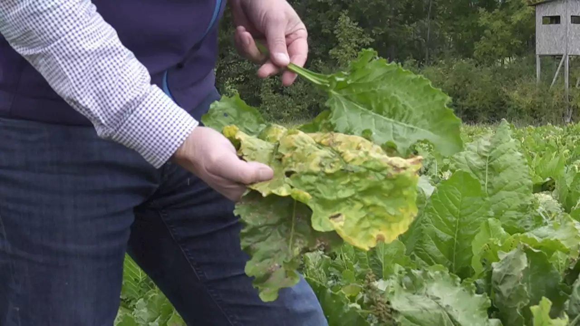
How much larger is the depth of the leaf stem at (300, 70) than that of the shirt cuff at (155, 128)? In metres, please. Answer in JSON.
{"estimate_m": 0.28}

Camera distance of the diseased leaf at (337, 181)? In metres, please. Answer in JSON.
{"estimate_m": 1.38}

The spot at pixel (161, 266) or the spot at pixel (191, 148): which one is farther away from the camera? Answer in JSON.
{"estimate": "spot at pixel (161, 266)"}

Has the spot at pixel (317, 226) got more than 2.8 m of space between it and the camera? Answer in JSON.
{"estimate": false}

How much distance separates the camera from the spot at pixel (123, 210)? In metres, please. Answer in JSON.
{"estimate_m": 1.49}

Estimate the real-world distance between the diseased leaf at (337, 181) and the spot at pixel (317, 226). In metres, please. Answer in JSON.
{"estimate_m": 0.09}

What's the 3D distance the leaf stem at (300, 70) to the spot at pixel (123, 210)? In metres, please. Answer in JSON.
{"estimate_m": 0.36}

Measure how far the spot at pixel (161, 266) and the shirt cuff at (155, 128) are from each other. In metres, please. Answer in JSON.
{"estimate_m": 0.43}

